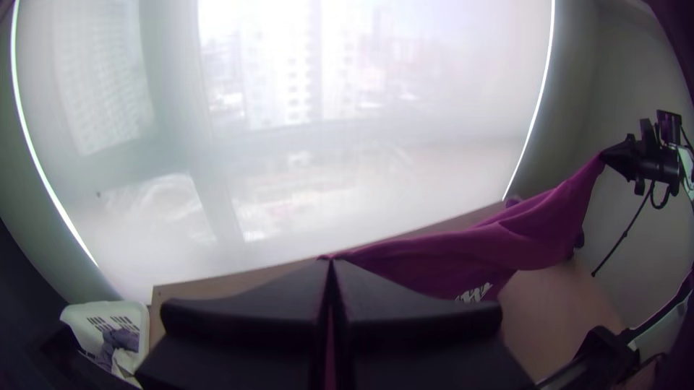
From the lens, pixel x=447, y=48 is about 548 mm away.
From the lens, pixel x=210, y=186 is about 599 mm away.
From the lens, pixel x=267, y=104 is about 525 mm away.
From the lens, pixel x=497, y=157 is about 883 mm away.
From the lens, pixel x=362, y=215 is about 832 mm away.
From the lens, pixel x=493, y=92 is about 675 mm away.
